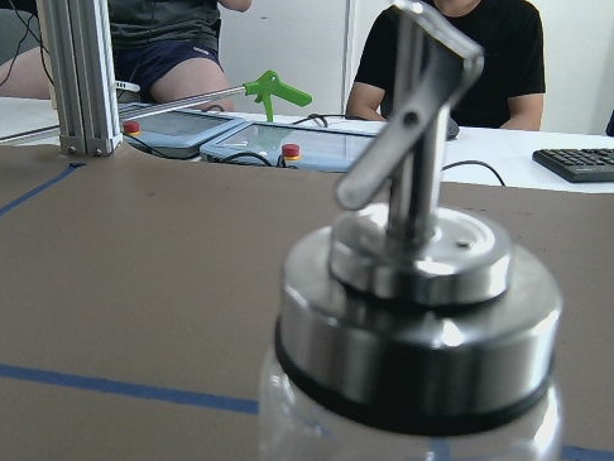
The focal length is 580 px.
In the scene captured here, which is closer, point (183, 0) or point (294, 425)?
point (294, 425)

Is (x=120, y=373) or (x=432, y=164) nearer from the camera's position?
(x=432, y=164)

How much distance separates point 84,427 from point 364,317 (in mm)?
245

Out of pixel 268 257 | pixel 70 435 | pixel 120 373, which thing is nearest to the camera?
pixel 70 435

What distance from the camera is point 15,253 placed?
1.539ft

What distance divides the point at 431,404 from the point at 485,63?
62.77 inches

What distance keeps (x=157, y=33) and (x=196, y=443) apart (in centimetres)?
152.7

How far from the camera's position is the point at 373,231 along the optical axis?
0.367ft

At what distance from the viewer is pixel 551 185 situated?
96.9 cm

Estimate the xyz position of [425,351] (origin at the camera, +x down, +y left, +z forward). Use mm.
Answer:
(20, -19, 96)

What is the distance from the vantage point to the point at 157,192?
23.78 inches

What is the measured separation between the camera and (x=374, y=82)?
5.410 feet

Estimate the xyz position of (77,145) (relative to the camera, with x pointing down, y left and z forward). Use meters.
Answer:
(-0.099, 0.268, 0.682)

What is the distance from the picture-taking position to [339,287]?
108 mm

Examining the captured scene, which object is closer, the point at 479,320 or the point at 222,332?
the point at 479,320

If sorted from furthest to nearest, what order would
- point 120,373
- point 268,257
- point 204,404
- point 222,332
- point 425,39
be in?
point 268,257, point 222,332, point 120,373, point 204,404, point 425,39

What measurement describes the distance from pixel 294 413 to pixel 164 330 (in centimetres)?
28.3

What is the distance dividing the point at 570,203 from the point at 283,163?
0.448 m

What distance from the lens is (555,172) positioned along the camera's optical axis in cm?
102.6

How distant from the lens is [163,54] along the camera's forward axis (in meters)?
1.598

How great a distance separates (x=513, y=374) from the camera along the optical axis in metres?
0.101

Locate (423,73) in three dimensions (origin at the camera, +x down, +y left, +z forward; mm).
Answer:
(-26, -19, 98)

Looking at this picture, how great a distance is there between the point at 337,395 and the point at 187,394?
0.236 meters
